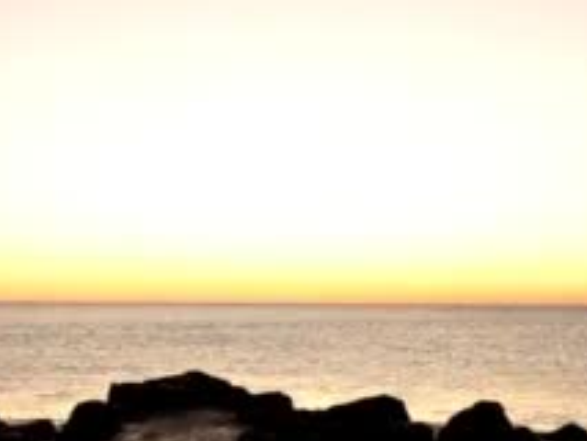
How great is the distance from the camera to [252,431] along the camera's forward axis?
915 inches

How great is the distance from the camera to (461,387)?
67104mm

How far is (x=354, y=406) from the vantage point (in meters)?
27.6

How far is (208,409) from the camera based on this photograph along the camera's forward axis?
32105 mm

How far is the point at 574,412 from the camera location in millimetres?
51962

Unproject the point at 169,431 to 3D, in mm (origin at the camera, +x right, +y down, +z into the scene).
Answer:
(-3084, 5232, 26265)

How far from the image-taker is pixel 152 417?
29714 mm

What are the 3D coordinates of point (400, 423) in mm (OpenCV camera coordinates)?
(2936, 5601, 29782)

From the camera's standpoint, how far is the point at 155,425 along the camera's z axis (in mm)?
27498

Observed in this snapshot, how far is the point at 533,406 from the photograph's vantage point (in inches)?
2161

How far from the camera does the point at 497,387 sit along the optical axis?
66942mm
